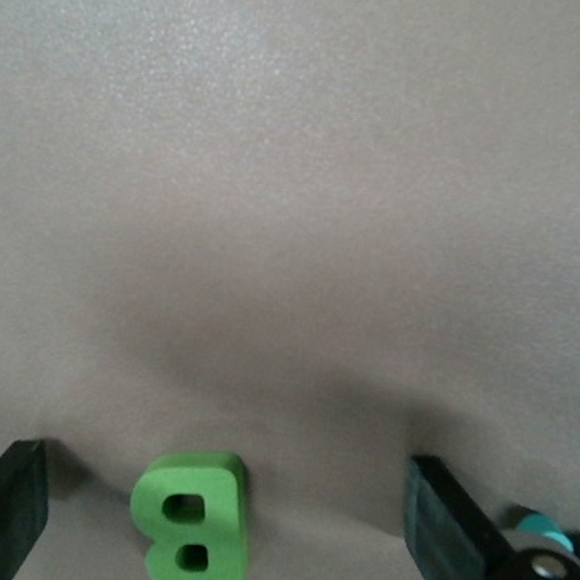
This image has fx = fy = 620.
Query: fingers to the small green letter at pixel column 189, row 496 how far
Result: approx. 0.9in
